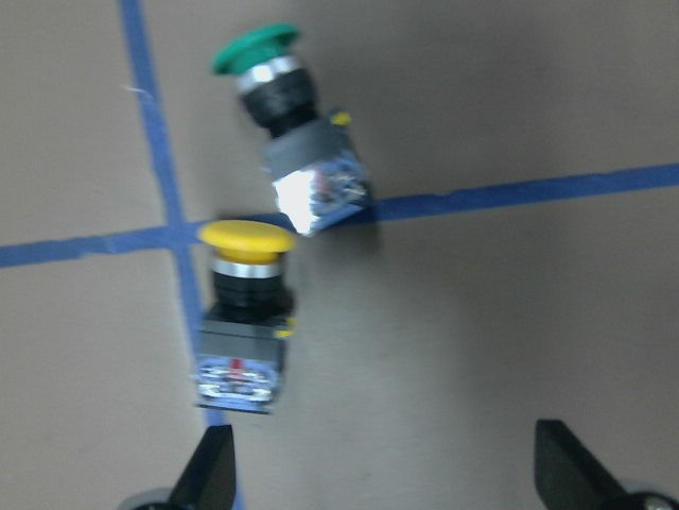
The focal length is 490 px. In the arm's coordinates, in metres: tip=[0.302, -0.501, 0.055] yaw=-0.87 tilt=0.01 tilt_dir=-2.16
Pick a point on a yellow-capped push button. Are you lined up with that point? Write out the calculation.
Yellow-capped push button: at (241, 241)
Spot straight below the gripper: (369, 361)
Error right in the image ≈ -0.055 m
Error up in the image ≈ 0.058 m
Image right, in the arm's axes = (cos(yaw), sin(yaw)) = (cos(-0.87), sin(-0.87)) = (0.645, -0.764)
Image up, in the arm's axes = (-sin(yaw), cos(yaw)) = (0.764, 0.645)
Move = error right × image right + error up × image up = -0.055 × (0.645, -0.764) + 0.058 × (0.764, 0.645) = (0.009, 0.079) m
New position = tip + move = (0.302, -0.501) + (0.009, 0.079) = (0.311, -0.422) m
Length of the move = √(0.009² + 0.079²) = 0.080 m
Lined up (within 0.02 m)? 0.080 ≥ 0.02, so no
